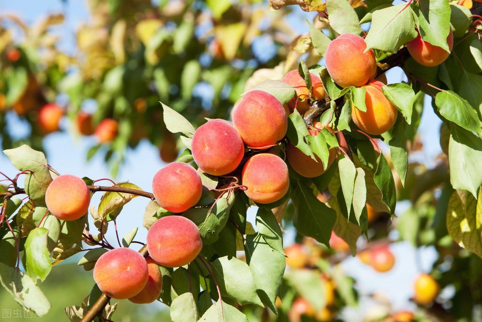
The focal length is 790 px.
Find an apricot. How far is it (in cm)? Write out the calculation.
Position in the image: (217, 147)
Edges: (210, 120), (224, 174)
Size in the image = √((224 - 210)² + (174 - 120)²) = 56 px
Actual size ≈ 4.7 cm
Distance = focal length · actual size / size in the image = 790 · 4.7 / 56 = 66.3 cm
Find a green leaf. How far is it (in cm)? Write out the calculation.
Position in the image: (265, 269)
Edges: (257, 234), (275, 312)
Size in the image = √((275 - 257)² + (312 - 234)²) = 80 px
Actual size ≈ 6.8 cm
Distance = focal length · actual size / size in the image = 790 · 6.8 / 80 = 67.2 cm
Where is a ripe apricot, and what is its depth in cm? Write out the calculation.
Position in the image: (260, 119)
Edges: (247, 92), (273, 144)
Size in the image = √((273 - 247)² + (144 - 92)²) = 58 px
Actual size ≈ 4.9 cm
Distance = focal length · actual size / size in the image = 790 · 4.9 / 58 = 66.7 cm
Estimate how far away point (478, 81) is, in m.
0.728
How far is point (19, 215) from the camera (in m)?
0.676
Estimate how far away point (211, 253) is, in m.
0.721
